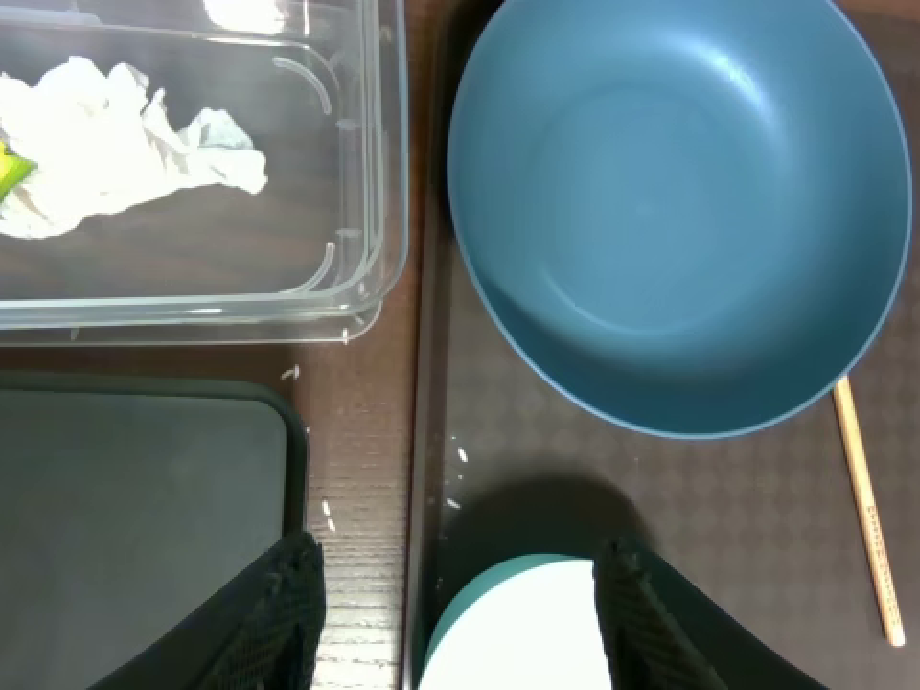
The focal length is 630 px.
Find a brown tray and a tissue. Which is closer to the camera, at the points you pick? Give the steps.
Brown tray: at (740, 505), depth ≈ 30.0 cm
Tissue: at (83, 112), depth ≈ 21.0 cm
Compare the depths: 21.0 < 30.0
Closer to the camera: tissue
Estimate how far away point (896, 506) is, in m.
0.318
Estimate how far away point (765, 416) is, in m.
0.252
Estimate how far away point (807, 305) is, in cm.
28.4
